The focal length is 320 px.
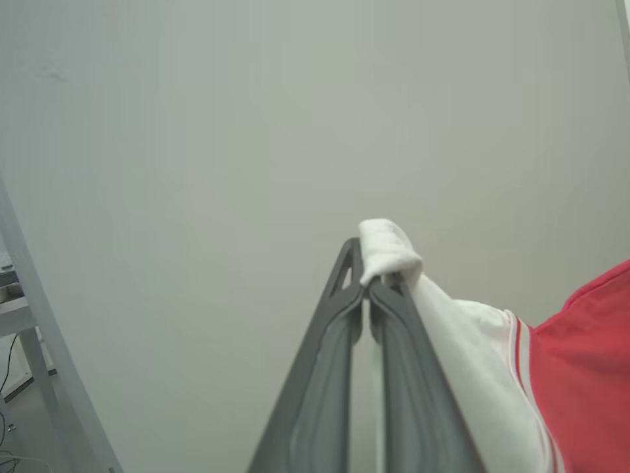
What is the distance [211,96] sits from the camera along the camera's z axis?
1.635 ft

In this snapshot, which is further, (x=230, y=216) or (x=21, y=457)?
(x=21, y=457)

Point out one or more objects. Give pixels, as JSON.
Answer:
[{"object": "white sleeve", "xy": [386, 250]}]

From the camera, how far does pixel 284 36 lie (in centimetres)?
50.7

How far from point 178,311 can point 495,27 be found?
0.731m

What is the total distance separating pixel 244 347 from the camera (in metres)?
0.569

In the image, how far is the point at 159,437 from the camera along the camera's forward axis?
579mm

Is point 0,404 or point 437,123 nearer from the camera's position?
point 437,123

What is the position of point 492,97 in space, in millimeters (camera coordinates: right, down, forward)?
(325, -256, 542)

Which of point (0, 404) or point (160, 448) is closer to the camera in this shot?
point (160, 448)

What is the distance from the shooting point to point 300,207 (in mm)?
547

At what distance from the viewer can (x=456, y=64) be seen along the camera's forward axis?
52.8 centimetres

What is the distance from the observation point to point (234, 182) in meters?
0.533

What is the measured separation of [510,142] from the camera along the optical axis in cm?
56.3

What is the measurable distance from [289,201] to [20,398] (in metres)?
2.270

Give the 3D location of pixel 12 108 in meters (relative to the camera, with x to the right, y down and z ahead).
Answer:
(-0.390, -0.165, 0.431)

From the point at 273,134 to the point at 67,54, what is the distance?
0.284 meters

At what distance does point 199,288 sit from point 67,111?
307mm
